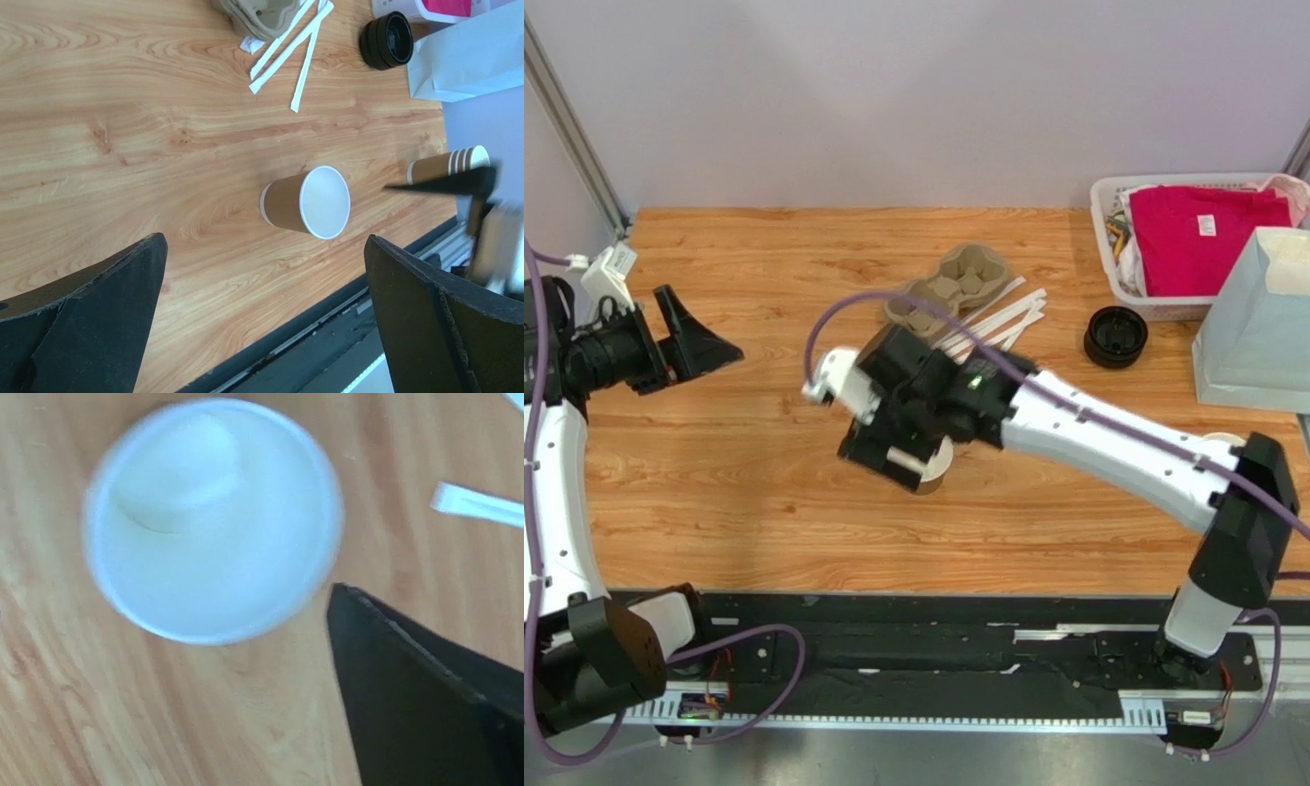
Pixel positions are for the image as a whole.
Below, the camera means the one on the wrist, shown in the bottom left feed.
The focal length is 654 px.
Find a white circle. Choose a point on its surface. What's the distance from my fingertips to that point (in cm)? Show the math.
Where the fingertips would meet: at (162, 595), depth: about 14.9 cm
White circle: at (210, 520), depth: about 31.3 cm
Forward = object depth - fingertip depth = 31.3 - 14.9 = 16.4 cm
Right of the fingertips: about 2.2 cm
Down from the fingertips: about -1.7 cm
Distance = sqrt(forward^2 + right^2 + down^2) = sqrt(16.4^2 + 2.2^2 + (-1.7)^2) = 16.6 cm
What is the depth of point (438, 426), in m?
0.329
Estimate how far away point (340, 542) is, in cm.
34.0
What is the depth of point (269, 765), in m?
0.377
